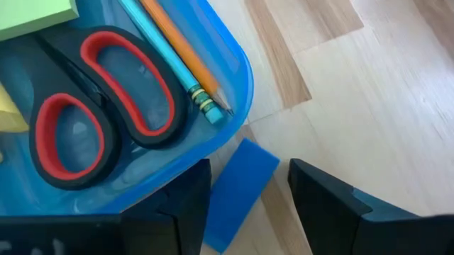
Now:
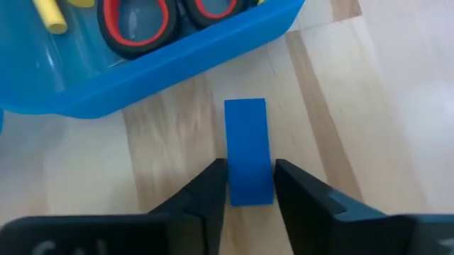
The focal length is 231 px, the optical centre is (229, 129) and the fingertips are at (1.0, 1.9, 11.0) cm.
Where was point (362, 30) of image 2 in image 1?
[314, 115]
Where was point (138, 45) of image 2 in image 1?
[73, 178]
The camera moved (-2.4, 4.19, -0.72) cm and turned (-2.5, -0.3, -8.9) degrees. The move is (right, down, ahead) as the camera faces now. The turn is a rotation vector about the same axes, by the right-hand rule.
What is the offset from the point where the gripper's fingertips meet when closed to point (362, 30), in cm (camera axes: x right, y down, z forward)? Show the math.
Match in image 1: (314, 115)
Lens distortion: small
Without the rotation = (314, 115) rotated by (2.5, 0.3, 8.9) degrees = (318, 118)
Parallax in y = 118 - 30 = 88 px
Pixels from centre = 118 - 129 = -11 px
Depth = (focal length · move down - pixels from centre · move ahead) / parallax = (231 · 4.19 - (-11) · (-0.72)) / 88 = (967.89 - 7.92) / 88 = 959.97 / 88 = 10.9 cm
Right of the camera ≈ 6.4 cm
Down from the camera ≈ -4.8 cm
From the fingertips = (right, down, depth) - fingertips = (6.4, -4.8, 10.9) - (1.0, 1.9, 11.0) = (5.4, -6.7, -0.1) cm
Between the fingers? no
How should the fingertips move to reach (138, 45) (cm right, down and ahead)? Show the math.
Match in image 1: (73, 178)
Lens distortion: small
Without the rotation = (73, 178) rotated by (2.5, 0.3, 8.9) degrees = (71, 143)
Parallax in y = 143 - 45 = 98 px
Pixels from centre = 143 - 129 = 14 px
Depth = (focal length · move down - pixels from centre · move ahead) / parallax = (231 · 4.19 - 14 · (-0.72)) / 98 = (967.89 - (-10.08)) / 98 = 977.97 / 98 = 10.0 cm
Right of the camera = (x - centre x) · depth / focal length = (138 - 229) · 10.0 / 231 = -3.9 cm
Down from the camera = (y - centre y) · depth / focal length = (45 - 129) · 10.0 / 231 = -3.6 cm
From the fingertips = (right, down, depth) - fingertips = (-3.9, -3.6, 10.0) - (1.0, 1.9, 11.0) = (-4.9, -5.5, -1.0) cm
Between the fingers? no
